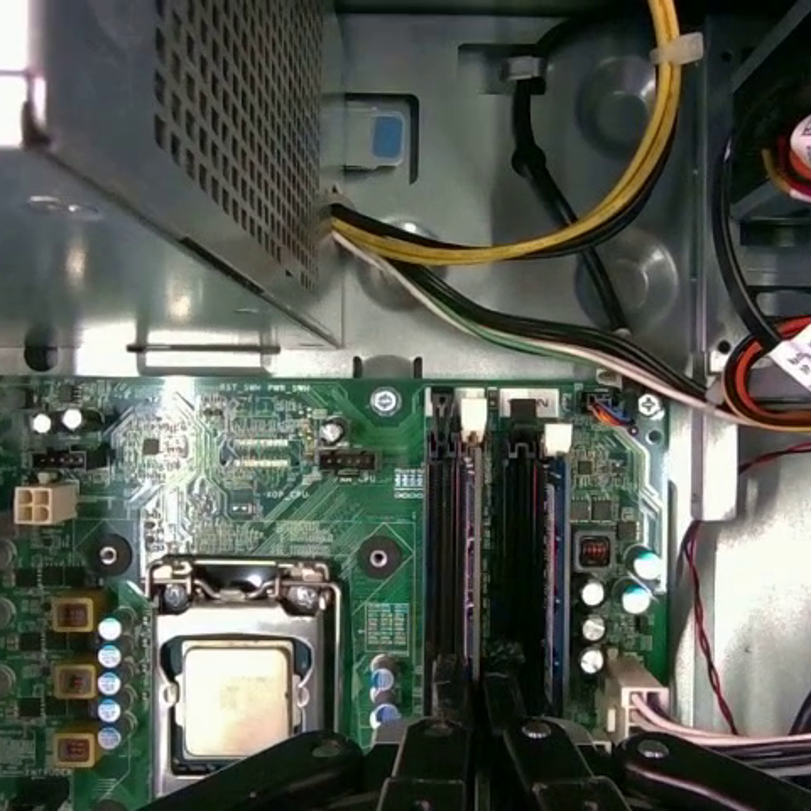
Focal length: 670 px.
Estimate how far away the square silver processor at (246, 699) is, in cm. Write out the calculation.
Actual size: about 3.0 cm
Edges: (181, 699), (293, 699)
Apparent size = 293 - 181 = 112 px
Distance from the camera = focal length * actual size / apparent size = 670 * 3.0 / 112 = 17.9 cm
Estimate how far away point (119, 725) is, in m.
0.18
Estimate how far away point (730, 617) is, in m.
0.20
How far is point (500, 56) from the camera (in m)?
0.20
